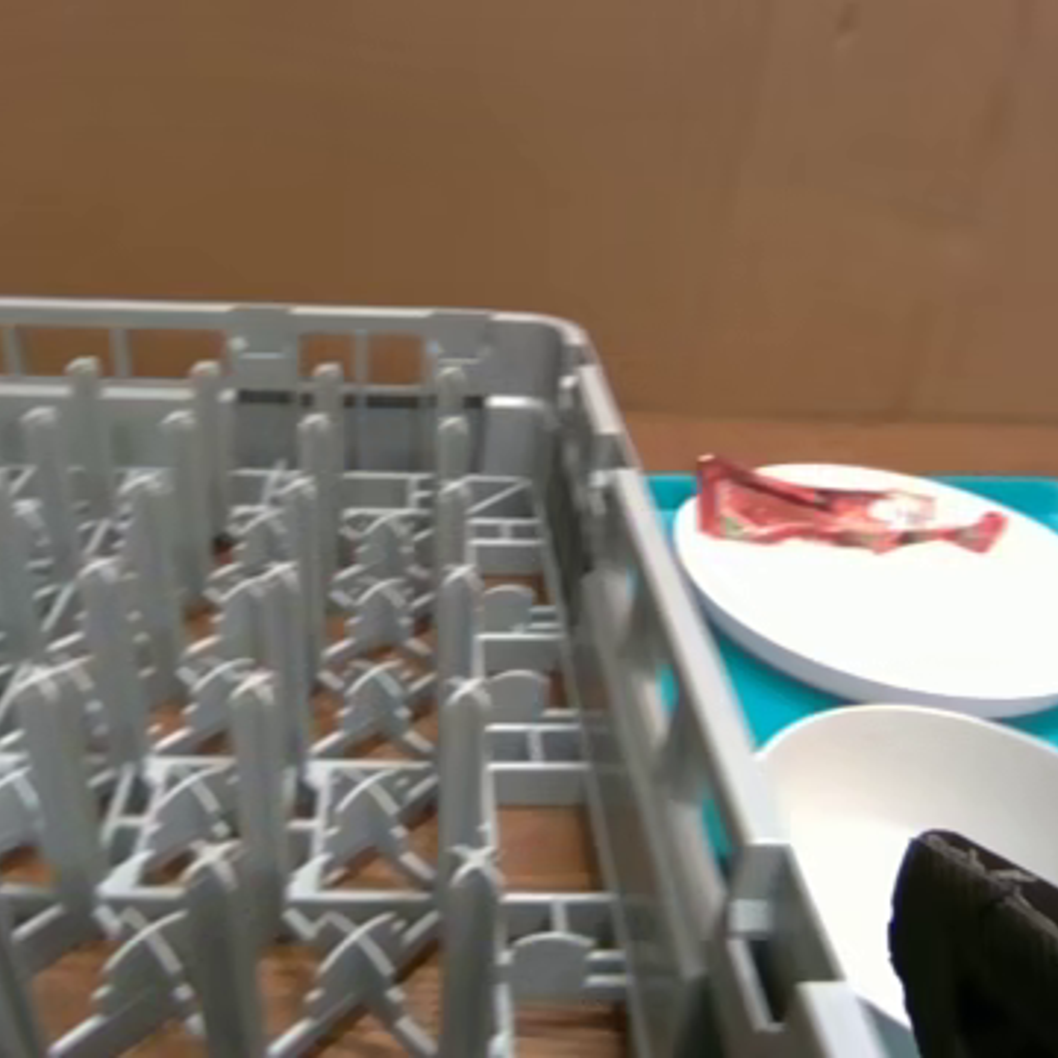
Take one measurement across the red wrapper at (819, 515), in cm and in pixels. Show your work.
Actual size ~ 13.5 cm
Endpoints: (700, 494), (989, 546)
Apparent size = sqrt((989 - 700)**2 + (546 - 494)**2) = 294 px
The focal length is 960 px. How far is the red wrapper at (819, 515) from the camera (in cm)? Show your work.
Distance = focal length * actual size / apparent size = 960 * 13.5 / 294 = 44.1 cm
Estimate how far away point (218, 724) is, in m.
0.331
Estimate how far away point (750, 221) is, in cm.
56.2
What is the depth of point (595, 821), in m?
0.298
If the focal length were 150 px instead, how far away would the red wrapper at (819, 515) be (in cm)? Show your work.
Distance = focal length * actual size / apparent size = 150 * 13.5 / 294 = 6.9 cm
